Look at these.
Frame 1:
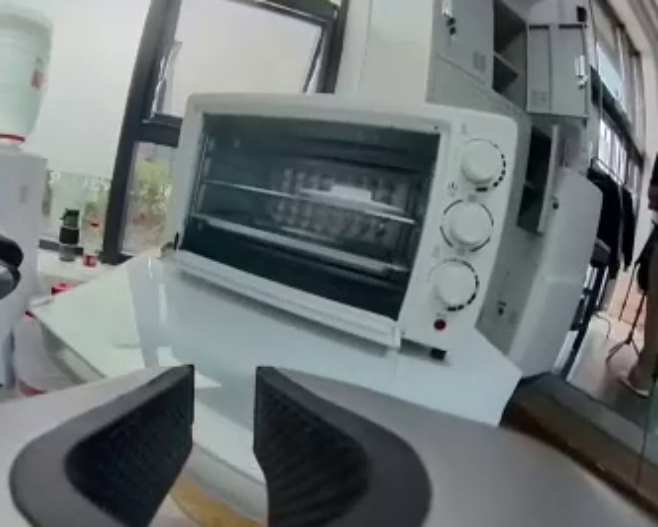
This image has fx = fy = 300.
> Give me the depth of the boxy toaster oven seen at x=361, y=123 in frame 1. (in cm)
33.3 centimetres
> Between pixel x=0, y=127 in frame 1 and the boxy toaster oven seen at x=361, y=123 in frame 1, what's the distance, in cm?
100.4 centimetres
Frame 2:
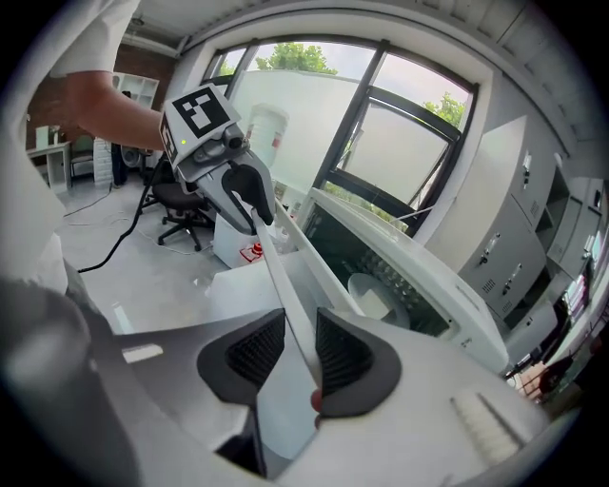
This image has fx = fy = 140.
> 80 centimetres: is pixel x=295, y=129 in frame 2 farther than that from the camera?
yes
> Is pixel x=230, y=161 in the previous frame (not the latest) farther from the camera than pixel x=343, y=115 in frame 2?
no
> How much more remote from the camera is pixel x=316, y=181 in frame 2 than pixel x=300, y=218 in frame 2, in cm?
85.2 centimetres
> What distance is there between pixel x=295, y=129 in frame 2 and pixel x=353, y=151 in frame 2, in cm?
59.3 centimetres
